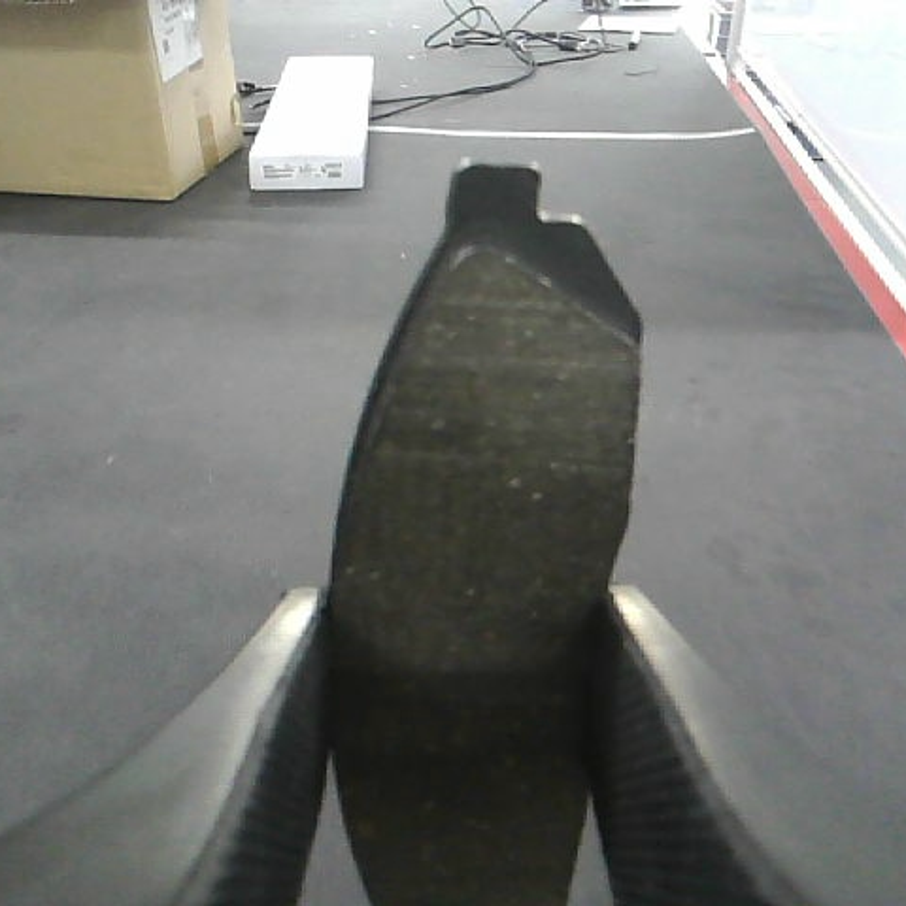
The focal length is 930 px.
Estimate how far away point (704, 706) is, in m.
0.095
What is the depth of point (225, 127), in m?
1.241
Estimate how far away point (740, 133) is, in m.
1.344
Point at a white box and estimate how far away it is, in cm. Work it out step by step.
Position in the image: (312, 142)
Opposite edges: (263, 123), (367, 123)
Apparent size = 367 - 263 = 104 px
Physical size ≈ 13.6 cm
Distance = focal length · physical size / apparent size = 930 · 13.6 / 104 = 121.6 cm
